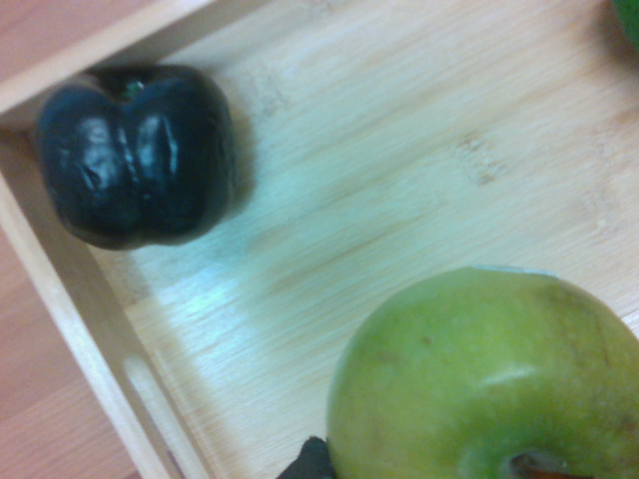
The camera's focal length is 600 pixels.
Quick one: is the wrinkled black fruit under 10 cm wide? True or false?
true
Find the distance between the wrinkled black fruit and the camera. Tell me briefly.
It's about 17.4 cm away.
